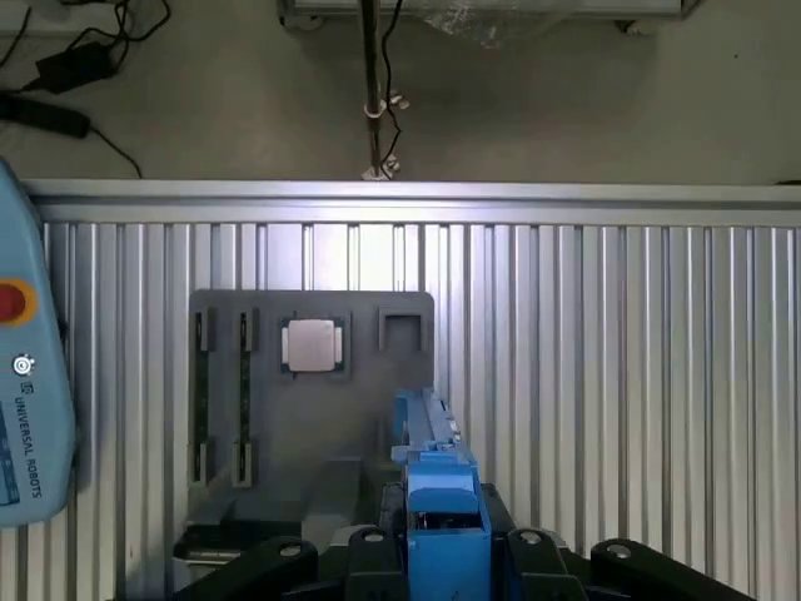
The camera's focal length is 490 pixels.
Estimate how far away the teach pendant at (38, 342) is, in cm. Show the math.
Physical span ≈ 24.0 cm
Opposite edges: (38, 215), (38, 521)
Apparent span = 521 - 215 = 306 px
Distance from the camera = focal length × physical span / apparent span = 490 × 24.0 / 306 = 38.4 cm
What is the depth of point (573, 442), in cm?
43.4
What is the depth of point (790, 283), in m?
0.45
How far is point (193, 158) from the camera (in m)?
1.26
